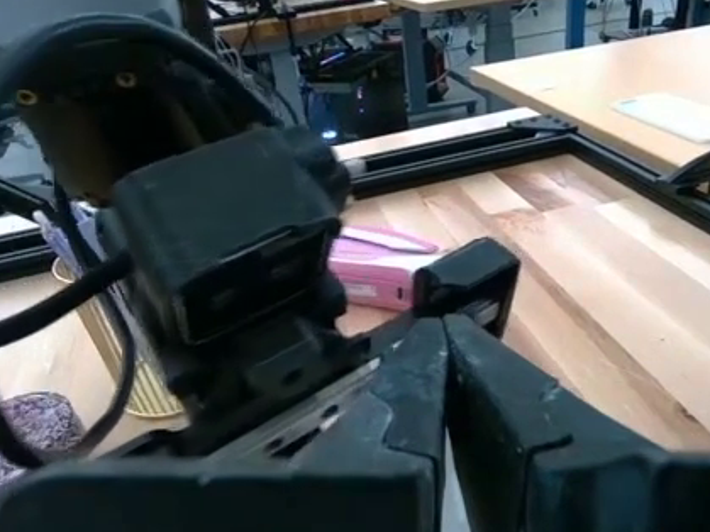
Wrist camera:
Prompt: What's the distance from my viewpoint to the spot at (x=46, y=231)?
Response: Looking through the camera, the spot at (x=46, y=231) is about 12.1 in away.

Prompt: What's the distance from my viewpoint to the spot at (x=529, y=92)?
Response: The distance from the camera to the spot at (x=529, y=92) is 29.0 in.

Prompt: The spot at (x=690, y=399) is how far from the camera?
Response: The scene depth at the spot at (x=690, y=399) is 10.8 in.

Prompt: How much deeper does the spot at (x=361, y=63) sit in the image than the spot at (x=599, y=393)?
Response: The range offset of the spot at (x=361, y=63) beyond the spot at (x=599, y=393) is 78.1 in.

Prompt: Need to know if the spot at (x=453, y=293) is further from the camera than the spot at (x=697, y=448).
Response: nope

